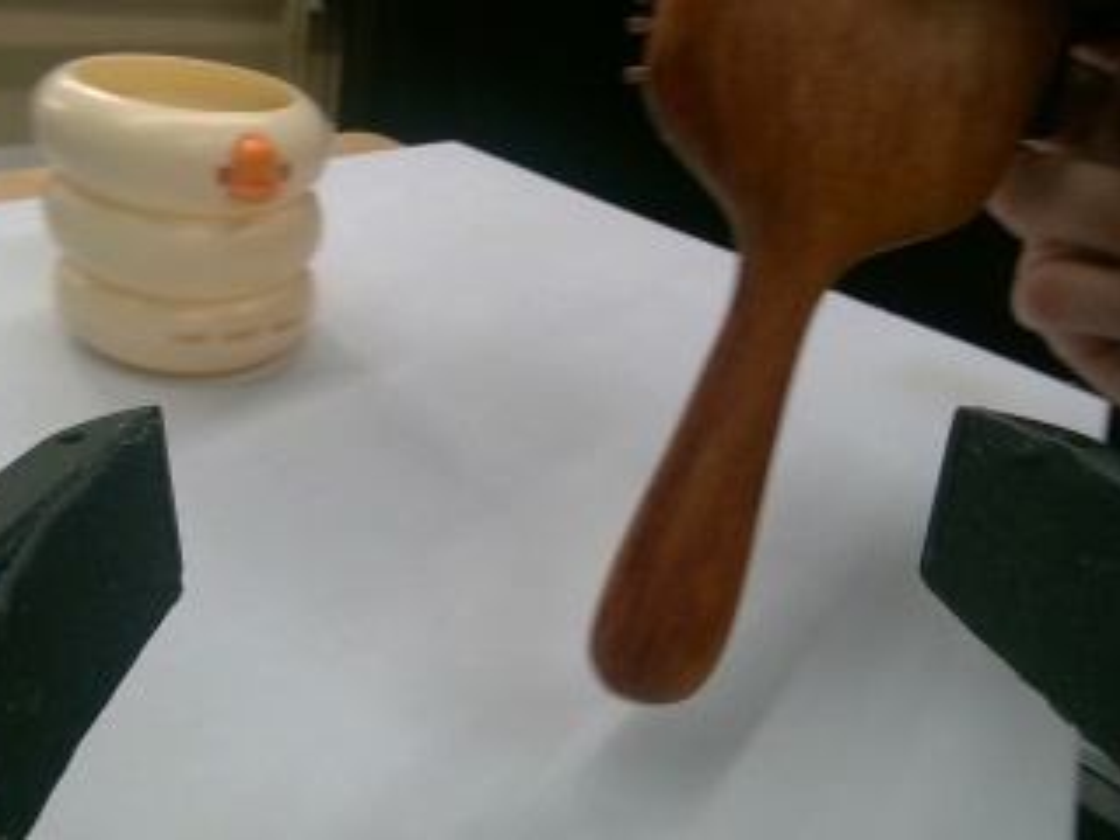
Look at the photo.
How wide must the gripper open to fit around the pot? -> approximately 3.8 inches
